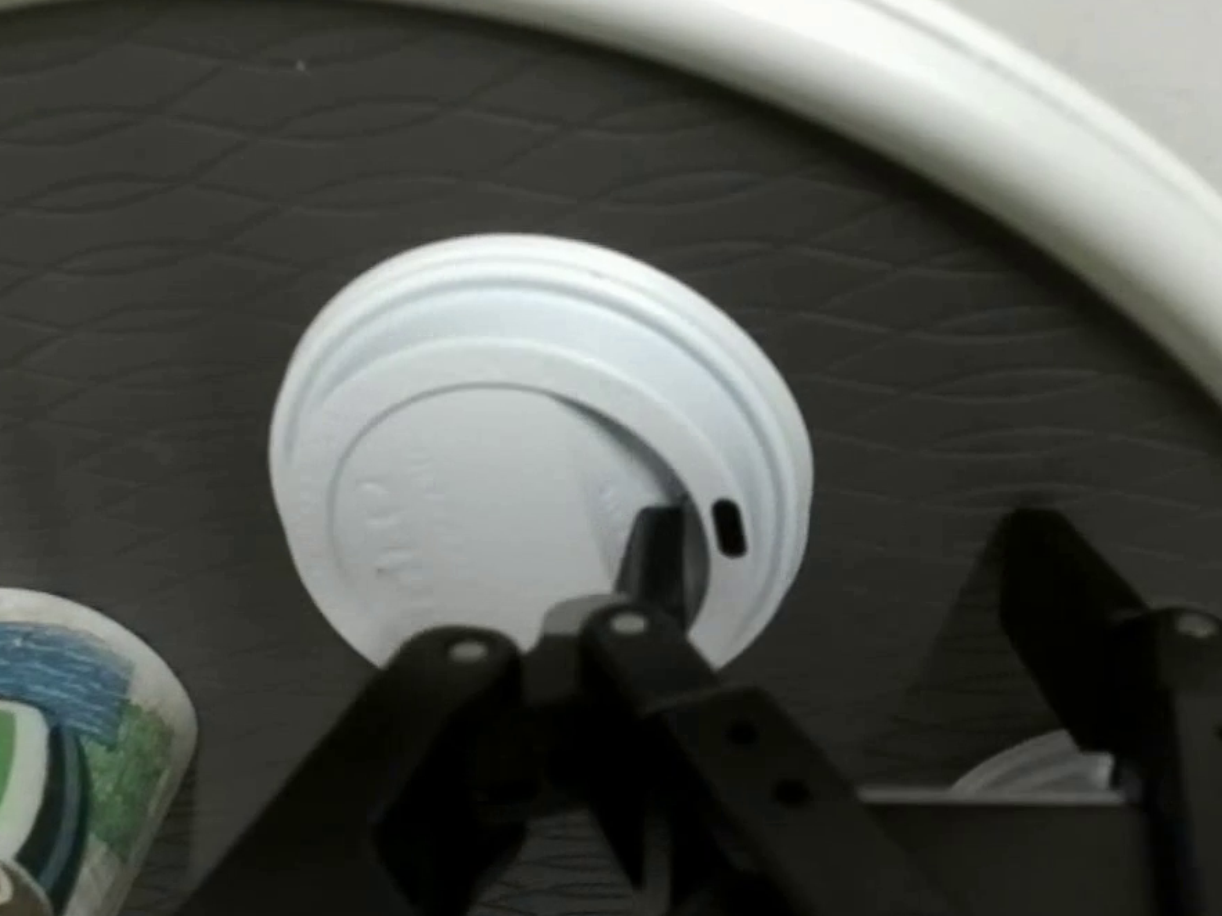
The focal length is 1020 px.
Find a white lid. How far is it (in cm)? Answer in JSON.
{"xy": [527, 393], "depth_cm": 14.6}
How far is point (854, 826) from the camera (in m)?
0.082
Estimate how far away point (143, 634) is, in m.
0.209
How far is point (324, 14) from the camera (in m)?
0.140
